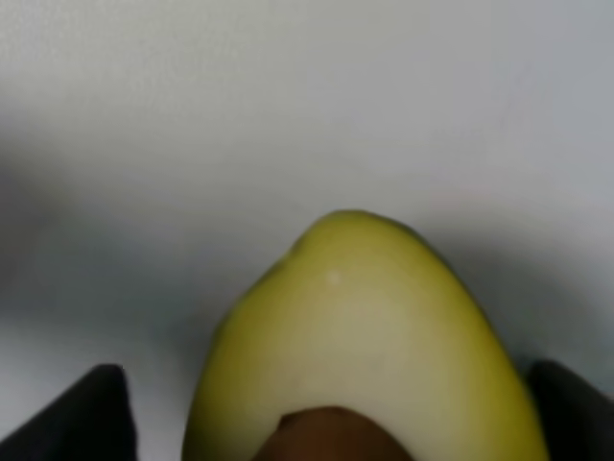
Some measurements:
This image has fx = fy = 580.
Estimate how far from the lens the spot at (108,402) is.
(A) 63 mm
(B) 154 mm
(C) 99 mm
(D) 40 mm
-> (C) 99 mm
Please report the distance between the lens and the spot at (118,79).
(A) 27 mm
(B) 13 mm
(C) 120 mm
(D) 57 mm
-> (C) 120 mm
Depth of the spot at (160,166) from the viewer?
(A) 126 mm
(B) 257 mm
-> (A) 126 mm
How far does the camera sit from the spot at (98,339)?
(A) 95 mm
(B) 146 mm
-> (B) 146 mm
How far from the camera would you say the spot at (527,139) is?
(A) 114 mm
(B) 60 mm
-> (A) 114 mm
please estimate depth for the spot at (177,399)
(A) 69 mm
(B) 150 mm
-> (B) 150 mm
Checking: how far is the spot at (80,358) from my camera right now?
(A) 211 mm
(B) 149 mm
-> (B) 149 mm
